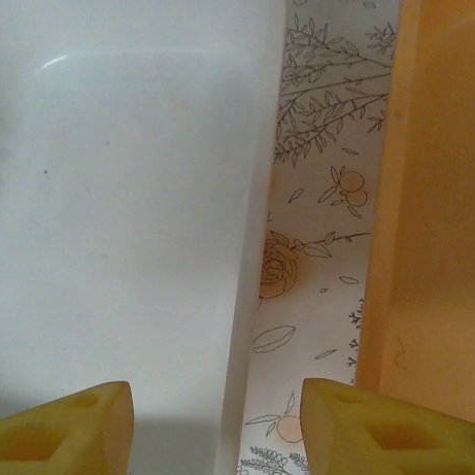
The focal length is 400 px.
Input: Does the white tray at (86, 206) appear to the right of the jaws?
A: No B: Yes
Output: A
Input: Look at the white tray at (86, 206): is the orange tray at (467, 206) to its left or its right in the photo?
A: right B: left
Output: A
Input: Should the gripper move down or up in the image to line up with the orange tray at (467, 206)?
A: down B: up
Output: B
